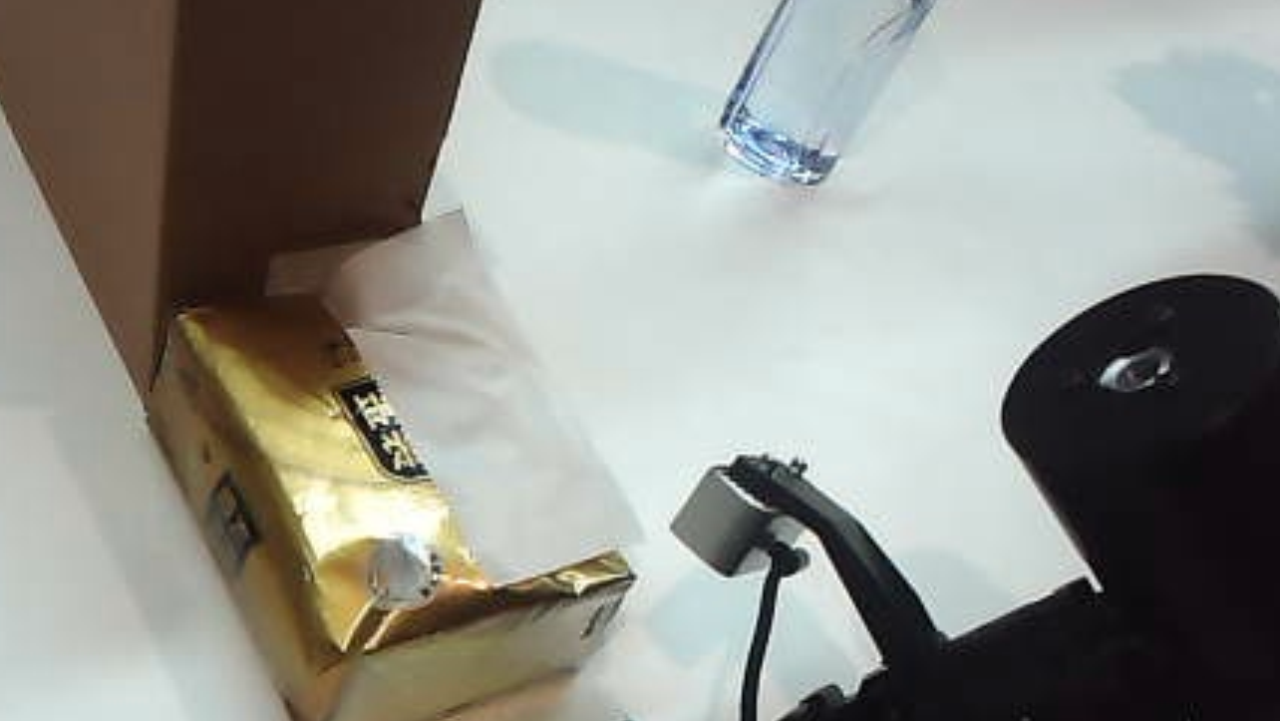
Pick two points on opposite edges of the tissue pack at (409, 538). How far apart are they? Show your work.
Physical span ≈ 13.9 cm
Opposite edges: (295, 297), (485, 696)
Apparent span = √((485 - 295)² + (696 - 297)²) = 442 px
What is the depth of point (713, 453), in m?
0.532
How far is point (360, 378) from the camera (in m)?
0.412
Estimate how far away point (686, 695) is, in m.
0.459
